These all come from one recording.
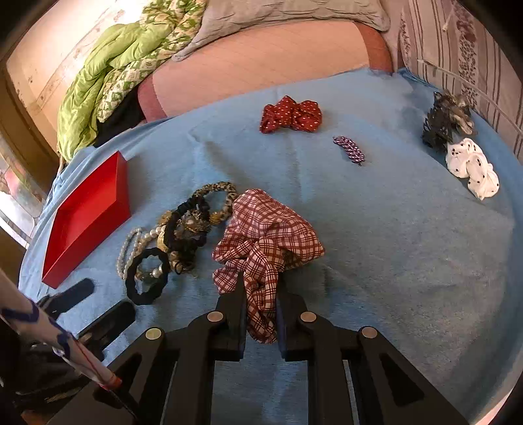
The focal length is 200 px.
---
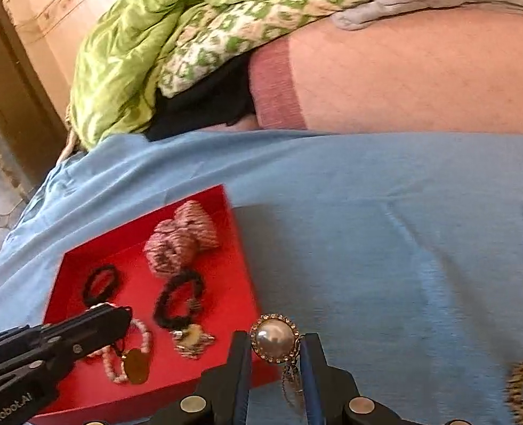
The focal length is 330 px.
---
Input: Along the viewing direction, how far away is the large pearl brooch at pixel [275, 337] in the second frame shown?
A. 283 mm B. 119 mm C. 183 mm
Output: B
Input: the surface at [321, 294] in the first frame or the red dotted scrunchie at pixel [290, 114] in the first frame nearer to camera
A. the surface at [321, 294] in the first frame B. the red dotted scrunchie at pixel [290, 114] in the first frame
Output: A
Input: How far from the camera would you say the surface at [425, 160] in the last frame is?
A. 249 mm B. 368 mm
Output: B
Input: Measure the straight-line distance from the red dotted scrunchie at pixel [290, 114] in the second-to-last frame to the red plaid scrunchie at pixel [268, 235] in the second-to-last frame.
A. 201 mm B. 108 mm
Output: A
